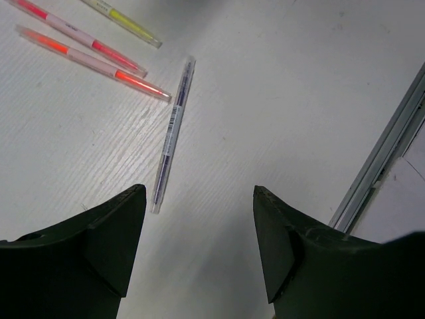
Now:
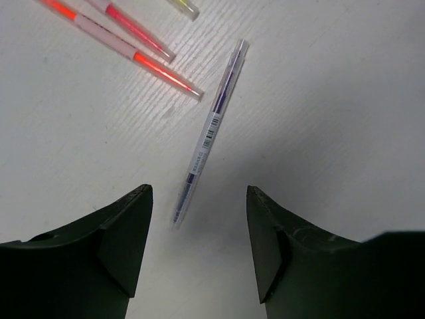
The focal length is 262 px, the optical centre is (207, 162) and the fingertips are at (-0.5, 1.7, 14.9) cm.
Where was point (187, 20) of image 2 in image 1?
[154, 48]
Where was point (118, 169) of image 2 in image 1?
[105, 166]
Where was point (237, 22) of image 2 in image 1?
[188, 48]
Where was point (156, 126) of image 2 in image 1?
[136, 126]
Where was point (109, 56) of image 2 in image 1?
[95, 77]
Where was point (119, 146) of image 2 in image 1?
[106, 146]
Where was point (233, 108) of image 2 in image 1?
[192, 103]
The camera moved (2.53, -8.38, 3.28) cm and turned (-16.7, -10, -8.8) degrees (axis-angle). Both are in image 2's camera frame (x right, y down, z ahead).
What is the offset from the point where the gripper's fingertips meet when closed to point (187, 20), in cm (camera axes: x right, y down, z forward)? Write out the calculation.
Same point in image 1: (154, 48)
Lens distortion: small
Corrected for the turn = (154, 48) rotated by (16.7, 10, 8.8) degrees = (223, -61)
Parallax in y = -61 − 20 = -81 px
Pixels from centre = -61 − 162 = -223 px
Depth = (focal length × move down − pixels from centre × move ahead) ÷ parallax = (262 × (-8.38) − (-223) × 3.28) ÷ (-81) = (-2195.56 − (-731.44)) ÷ (-81) = -1464.12 ÷ (-81) = 18.1 cm
Right of the camera = (x − centre x) × depth ÷ focal length = (187 − 207) × 18.1 ÷ 262 = -1.4 cm
Down from the camera = (y − centre y) × depth ÷ focal length = (20 − 162) × 18.1 ÷ 262 = -9.8 cm
From the fingertips = (right, down, depth) − fingertips = (-1.4, -9.8, 18.1) − (-0.5, 1.7, 14.9) = (-0.9, -11.5, 3.2) cm
Would closing now pinch that exact spot? no
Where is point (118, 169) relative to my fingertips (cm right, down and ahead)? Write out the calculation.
Same point in image 1: (105, 166)
Lens distortion: small
Corrected for the turn = (105, 166) rotated by (16.7, 10, 8.8) degrees = (158, 77)
Parallax in y = 77 − 169 = -92 px
Pixels from centre = 77 − 162 = -85 px
Depth = (focal length × move down − pixels from centre × move ahead) ÷ parallax = (262 × (-8.38) − (-85) × 3.28) ÷ (-92) = (-2195.56 − (-278.8)) ÷ (-92) = -1916.76 ÷ (-92) = 20.8 cm
Right of the camera = (x − centre x) × depth ÷ focal length = (118 − 207) × 20.8 ÷ 262 = -7.1 cm
Down from the camera = (y − centre y) × depth ÷ focal length = (169 − 162) × 20.8 ÷ 262 = 0.6 cm
From the fingertips = (right, down, depth) − fingertips = (-7.1, 0.6, 20.8) − (-0.5, 1.7, 14.9) = (-6.6, -1.1, 5.9) cm
Would closing now pinch that exact spot? no
